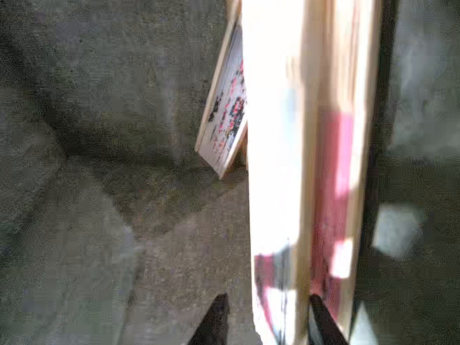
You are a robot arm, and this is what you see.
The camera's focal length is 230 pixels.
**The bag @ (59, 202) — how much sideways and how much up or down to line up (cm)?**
13.4 left and 0.5 up

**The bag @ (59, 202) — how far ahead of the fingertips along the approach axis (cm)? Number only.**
6.4

